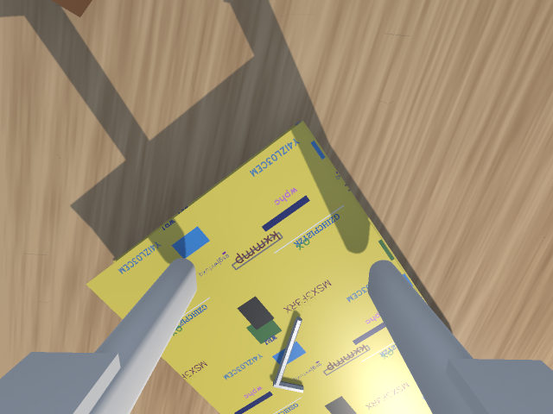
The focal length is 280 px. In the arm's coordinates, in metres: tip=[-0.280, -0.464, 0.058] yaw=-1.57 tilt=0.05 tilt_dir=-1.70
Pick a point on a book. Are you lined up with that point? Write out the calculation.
Book: pixel (269, 279)
Where the gripper would land: (280, 267)
Gap right in the picture ≈ -0.006 m
Gap up in the picture ≈ -0.006 m
Picture right, in the arm's axes = (cos(yaw), sin(yaw)) = (cos(-1.57), sin(-1.57)) = (0.001, -1.000)
Picture up, in the arm's axes = (-sin(yaw), cos(yaw)) = (1.000, 0.001)
Move = gap right * picture right + gap up * picture up = -0.006 * (0.001, -1.000) + (-0.006) * (1.000, 0.001) = (-0.006, 0.006) m
New position = tip + move = (-0.280, -0.464) + (-0.006, 0.006) = (-0.286, -0.458) m
Distance to move = sqrt((-0.006)^2 + 0.006^2) = 0.008 m
Lined up (within 0.02 m)? 0.008 < 0.02, so yes
